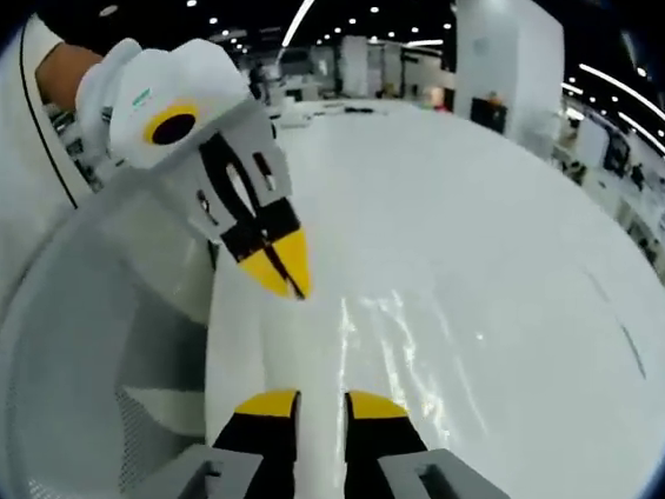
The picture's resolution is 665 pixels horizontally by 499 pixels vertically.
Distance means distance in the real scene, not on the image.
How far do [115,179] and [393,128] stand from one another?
82.6 centimetres

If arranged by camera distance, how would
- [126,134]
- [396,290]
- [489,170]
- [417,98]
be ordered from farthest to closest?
[417,98], [489,170], [396,290], [126,134]

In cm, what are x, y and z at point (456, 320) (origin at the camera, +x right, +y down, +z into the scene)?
(12.4, 6.8, 22.0)

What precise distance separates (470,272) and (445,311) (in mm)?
75

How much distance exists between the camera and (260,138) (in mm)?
135

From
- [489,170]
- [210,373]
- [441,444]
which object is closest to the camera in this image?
[441,444]

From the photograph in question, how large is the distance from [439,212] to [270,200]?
0.30 m

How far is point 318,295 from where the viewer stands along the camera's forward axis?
9.80 inches

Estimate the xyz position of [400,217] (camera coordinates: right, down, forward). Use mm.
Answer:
(100, -48, 356)

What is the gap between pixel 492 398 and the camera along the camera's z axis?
15.5cm

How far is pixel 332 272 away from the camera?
0.897ft

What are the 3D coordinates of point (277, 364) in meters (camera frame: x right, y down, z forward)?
(-0.046, 0.097, 0.192)

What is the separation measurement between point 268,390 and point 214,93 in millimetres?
206

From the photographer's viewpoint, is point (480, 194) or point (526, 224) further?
point (480, 194)

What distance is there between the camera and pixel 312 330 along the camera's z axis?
0.717 feet

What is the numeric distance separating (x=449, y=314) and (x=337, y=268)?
13.1 cm

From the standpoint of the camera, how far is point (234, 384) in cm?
17.5

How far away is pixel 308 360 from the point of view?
0.640 ft

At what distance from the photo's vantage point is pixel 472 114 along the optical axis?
1910 millimetres

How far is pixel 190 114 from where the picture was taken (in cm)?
8.9

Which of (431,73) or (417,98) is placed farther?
(417,98)

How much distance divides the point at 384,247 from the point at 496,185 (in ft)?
1.26
